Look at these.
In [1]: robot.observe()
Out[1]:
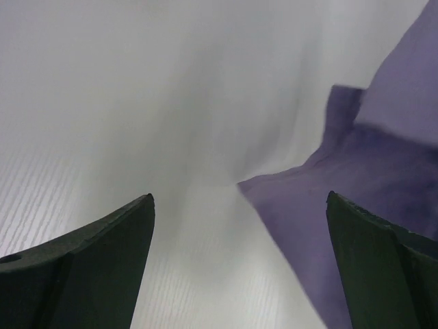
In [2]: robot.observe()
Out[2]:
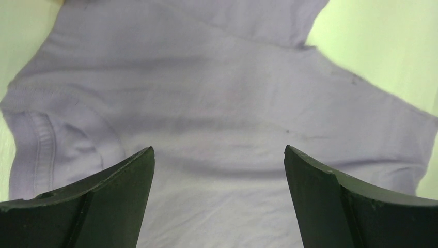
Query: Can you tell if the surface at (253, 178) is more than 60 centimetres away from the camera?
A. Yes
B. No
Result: B. No
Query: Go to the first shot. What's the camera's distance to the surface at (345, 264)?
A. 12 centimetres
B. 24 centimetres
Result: A. 12 centimetres
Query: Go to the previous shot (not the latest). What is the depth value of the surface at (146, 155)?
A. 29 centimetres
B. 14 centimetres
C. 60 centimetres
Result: A. 29 centimetres
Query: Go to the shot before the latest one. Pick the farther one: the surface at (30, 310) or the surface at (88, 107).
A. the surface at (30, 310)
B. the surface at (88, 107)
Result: B. the surface at (88, 107)
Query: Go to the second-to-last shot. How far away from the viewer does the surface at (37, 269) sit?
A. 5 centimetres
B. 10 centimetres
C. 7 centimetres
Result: C. 7 centimetres
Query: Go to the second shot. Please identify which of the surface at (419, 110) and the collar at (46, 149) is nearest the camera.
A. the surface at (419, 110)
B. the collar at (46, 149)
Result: B. the collar at (46, 149)
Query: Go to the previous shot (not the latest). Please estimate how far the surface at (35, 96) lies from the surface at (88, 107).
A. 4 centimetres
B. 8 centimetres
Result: A. 4 centimetres
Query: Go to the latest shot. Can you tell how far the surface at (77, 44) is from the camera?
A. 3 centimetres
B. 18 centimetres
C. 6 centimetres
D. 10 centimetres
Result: B. 18 centimetres
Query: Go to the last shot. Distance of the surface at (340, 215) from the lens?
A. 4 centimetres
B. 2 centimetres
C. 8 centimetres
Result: C. 8 centimetres
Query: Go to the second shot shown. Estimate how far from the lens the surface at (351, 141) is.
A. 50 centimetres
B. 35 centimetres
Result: B. 35 centimetres
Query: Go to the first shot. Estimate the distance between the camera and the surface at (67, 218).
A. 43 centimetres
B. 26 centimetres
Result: B. 26 centimetres
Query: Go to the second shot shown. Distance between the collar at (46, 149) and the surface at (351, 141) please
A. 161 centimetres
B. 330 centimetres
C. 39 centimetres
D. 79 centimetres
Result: C. 39 centimetres
